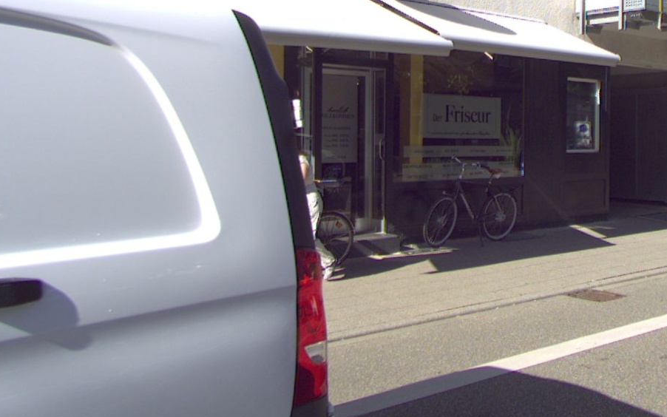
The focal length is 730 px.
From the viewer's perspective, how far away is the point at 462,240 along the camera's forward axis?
33.1ft

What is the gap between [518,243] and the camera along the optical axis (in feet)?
32.6

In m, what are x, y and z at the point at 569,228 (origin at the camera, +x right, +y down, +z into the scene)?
(3.74, 0.31, 11.18)

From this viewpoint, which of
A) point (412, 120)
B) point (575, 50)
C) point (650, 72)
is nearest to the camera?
point (575, 50)

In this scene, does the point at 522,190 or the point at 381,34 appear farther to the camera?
the point at 522,190

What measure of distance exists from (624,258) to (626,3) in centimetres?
406

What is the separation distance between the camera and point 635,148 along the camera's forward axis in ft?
50.1

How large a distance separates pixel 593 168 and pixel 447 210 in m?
3.62

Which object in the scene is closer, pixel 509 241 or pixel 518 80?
pixel 509 241

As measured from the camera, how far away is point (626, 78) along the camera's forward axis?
51.0 feet

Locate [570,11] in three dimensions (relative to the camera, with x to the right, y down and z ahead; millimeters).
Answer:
(3898, -3072, 11363)

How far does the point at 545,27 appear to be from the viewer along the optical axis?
396 inches

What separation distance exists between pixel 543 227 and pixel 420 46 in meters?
5.01

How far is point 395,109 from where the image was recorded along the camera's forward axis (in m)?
9.70

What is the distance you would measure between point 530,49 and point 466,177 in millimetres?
2056

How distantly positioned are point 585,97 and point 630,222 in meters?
2.16

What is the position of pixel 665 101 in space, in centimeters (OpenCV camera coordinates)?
(702, -212, 1460)

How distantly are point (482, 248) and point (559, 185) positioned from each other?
8.83 feet

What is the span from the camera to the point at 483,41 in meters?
8.24

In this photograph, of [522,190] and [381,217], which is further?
[522,190]

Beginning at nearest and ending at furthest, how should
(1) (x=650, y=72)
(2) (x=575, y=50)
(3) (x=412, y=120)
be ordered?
(2) (x=575, y=50) < (3) (x=412, y=120) < (1) (x=650, y=72)

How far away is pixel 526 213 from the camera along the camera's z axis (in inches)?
436

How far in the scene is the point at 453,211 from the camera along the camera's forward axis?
33.3ft
